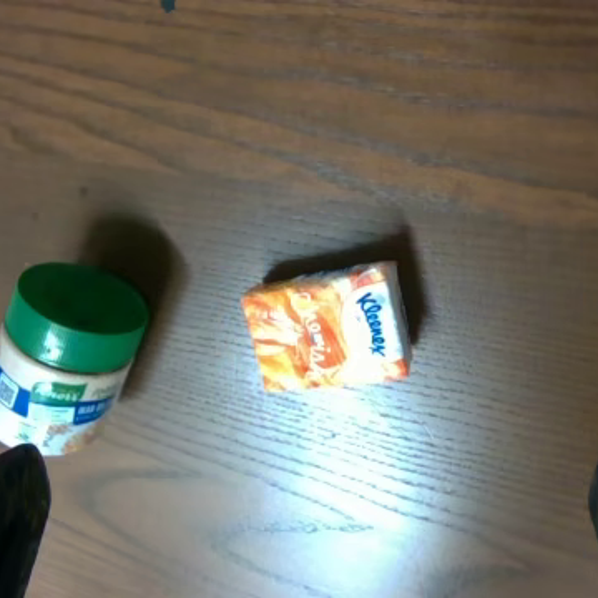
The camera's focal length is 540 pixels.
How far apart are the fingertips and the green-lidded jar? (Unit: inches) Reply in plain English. It measures 7.8 inches.
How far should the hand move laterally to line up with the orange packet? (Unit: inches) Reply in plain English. Looks like 0.2 inches to the right.
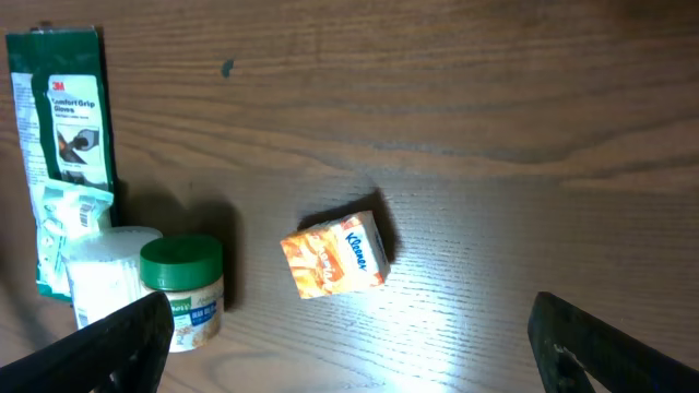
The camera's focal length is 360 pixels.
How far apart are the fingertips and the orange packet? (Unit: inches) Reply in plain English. It measures 6.4 inches.
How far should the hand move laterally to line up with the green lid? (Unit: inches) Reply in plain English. Looks like 5.3 inches to the left.
